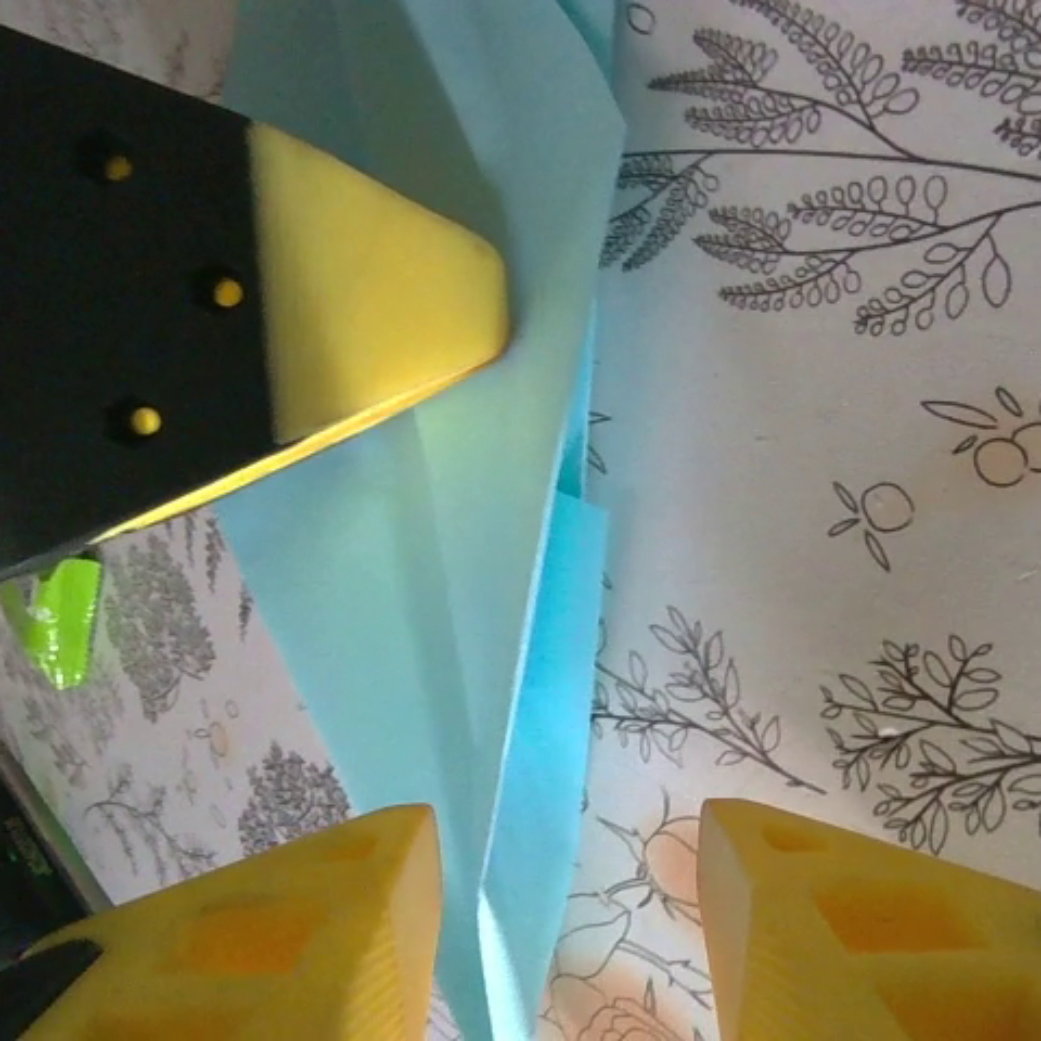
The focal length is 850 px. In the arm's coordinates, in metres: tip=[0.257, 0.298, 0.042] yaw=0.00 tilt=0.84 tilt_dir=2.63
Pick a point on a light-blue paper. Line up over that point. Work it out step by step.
Light-blue paper: pixel (419, 562)
Where the gripper would land: (717, 772)
Offset right in the image ≈ -0.052 m
Offset up in the image ≈ 0.026 m
Image right, in the arm's axes = (cos(yaw), sin(yaw)) = (cos(0.00), sin(0.00)) = (1.000, 0.000)
Image up, in the arm's axes = (-sin(yaw), cos(yaw)) = (0.000, 1.000)
Move = offset right × image right + offset up × image up = -0.052 × (1.000, 0.000) + 0.026 × (0.000, 1.000) = (-0.052, 0.026) m
Target = tip + move = (0.257, 0.298) + (-0.052, 0.026) = (0.205, 0.324) m
Length of the move = √((-0.052)² + 0.026²) = 0.058 m
Lined up before the move (within 0.02 m)? 0.058 ≥ 0.02, so no
